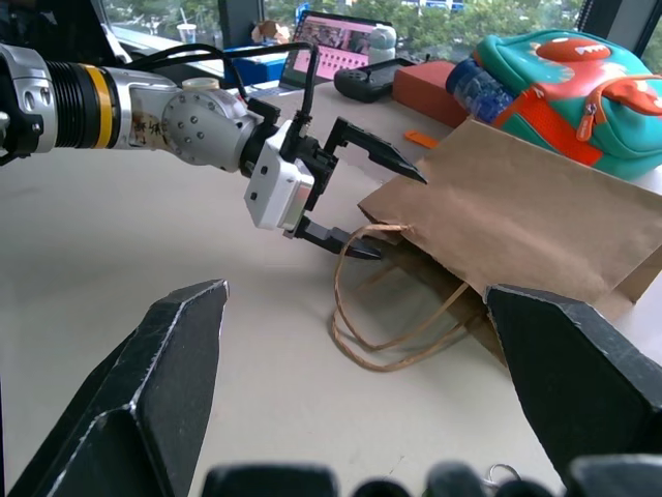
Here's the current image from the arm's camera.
Question: What distance separates the surface at <605, 92> from the camera? (Unit: cm)
Answer: Looks like 42.3 centimetres.

Question: Who's farther from the camera here, the surface at <450, 316> or the surface at <576, 383>?
Answer: The surface at <450, 316>, it's more distant.

Question: what depth is the surface at <645, 383> at
(Unit: cm)
Answer: Somewhere near 6.0 centimetres.

Question: Does the surface at <487, 45> appear closer to the camera than the surface at <77, 110> in this picture? Reply YES or NO.
Answer: NO

Question: i need the depth for the surface at <311, 266>
(Unit: cm)
Answer: Its depth is about 37.4 centimetres.

